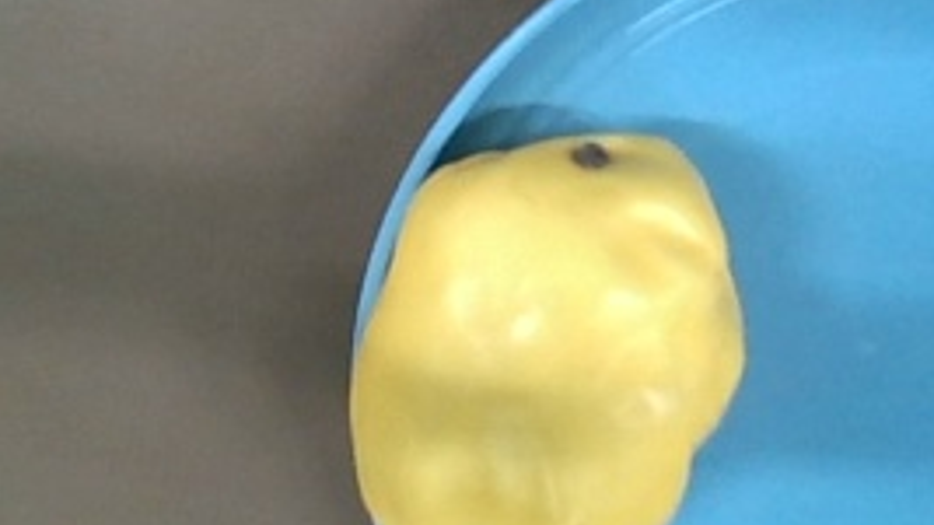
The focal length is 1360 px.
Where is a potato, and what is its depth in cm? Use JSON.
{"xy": [550, 369], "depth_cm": 20.0}
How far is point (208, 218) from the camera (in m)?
0.25
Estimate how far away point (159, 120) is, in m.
0.24
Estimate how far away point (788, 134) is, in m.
0.24
